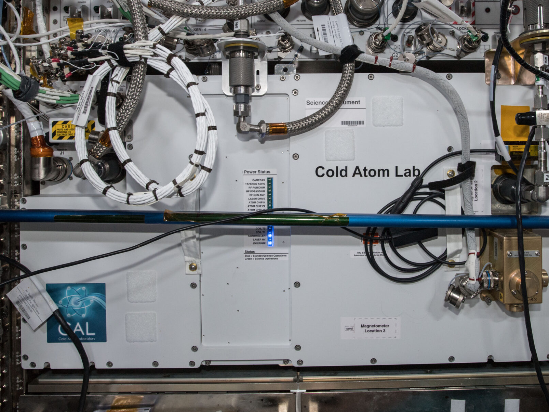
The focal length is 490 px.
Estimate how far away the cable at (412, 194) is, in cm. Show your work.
Opposite edges: (368, 262), (475, 162)
Real size ≈ 24.5 cm
Apparent size = √((475 − 368)² + (262 − 162)²) = 146 px
Depth = focal length × real size ÷ apparent size = 490 × 24.5 ÷ 146 = 82.2 cm
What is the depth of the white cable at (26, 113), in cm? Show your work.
Opposite edges: (9, 88), (38, 135)
Real size ≈ 9.0 cm
Apparent size = √((38 − 9)² + (135 − 88)²) = 55 px
Depth = focal length × real size ÷ apparent size = 490 × 9.0 ÷ 55 = 80.2 cm
